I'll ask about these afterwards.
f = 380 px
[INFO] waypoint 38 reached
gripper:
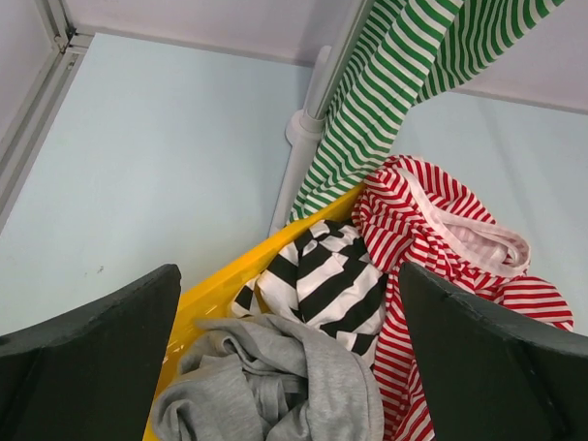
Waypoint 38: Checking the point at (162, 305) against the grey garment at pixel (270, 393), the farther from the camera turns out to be the grey garment at pixel (270, 393).
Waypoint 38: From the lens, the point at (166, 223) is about 421 mm away.
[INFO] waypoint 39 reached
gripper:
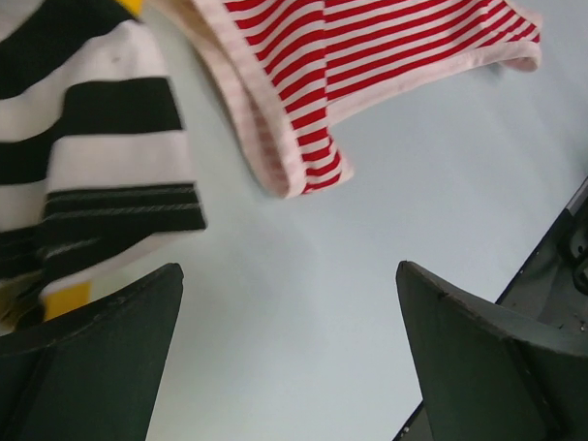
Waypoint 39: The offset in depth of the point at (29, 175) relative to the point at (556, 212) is -158 mm.
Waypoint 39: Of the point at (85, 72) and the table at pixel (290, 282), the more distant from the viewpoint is the table at pixel (290, 282).
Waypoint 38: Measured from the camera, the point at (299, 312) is 372 mm away.
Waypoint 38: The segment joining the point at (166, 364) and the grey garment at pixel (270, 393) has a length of 98 mm.
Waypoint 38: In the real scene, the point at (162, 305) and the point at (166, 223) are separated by 311 mm, point to point.
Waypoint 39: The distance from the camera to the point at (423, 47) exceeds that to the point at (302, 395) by 49 mm.
